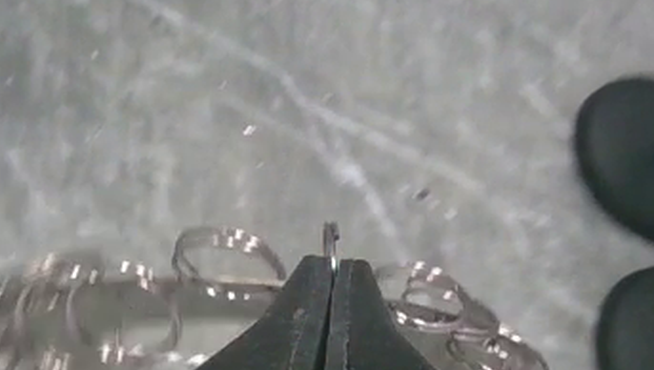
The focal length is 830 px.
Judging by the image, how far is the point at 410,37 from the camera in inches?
19.52

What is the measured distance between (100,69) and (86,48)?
1.4cm

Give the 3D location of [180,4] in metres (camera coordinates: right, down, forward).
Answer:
(-0.081, -0.101, 0.465)

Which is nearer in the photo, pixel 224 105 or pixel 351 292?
pixel 351 292

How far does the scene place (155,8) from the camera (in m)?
0.460

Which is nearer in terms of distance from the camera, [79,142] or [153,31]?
[79,142]

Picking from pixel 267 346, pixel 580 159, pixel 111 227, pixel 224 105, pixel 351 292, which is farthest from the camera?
pixel 580 159

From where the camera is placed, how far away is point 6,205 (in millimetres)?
401

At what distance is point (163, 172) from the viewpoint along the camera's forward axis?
1.399 feet

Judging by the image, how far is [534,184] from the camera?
0.480m

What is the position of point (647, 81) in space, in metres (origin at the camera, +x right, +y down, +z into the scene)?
(0.204, -0.066, 0.515)

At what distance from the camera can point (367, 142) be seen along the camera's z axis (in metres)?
0.462

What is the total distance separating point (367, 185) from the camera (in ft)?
1.483

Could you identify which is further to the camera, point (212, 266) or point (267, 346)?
point (212, 266)

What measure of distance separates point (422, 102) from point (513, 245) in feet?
0.321

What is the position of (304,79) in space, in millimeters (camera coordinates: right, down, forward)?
(-12, -60, 467)

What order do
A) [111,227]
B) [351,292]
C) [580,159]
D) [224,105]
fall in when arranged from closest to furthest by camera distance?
[351,292] < [111,227] < [224,105] < [580,159]

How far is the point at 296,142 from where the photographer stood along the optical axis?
17.77 inches

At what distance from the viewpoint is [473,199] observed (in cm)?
46.6

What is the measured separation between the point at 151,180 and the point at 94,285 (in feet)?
0.197

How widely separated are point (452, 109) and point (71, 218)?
0.221m

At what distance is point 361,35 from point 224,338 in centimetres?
19.6

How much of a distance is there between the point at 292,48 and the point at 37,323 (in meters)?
0.201
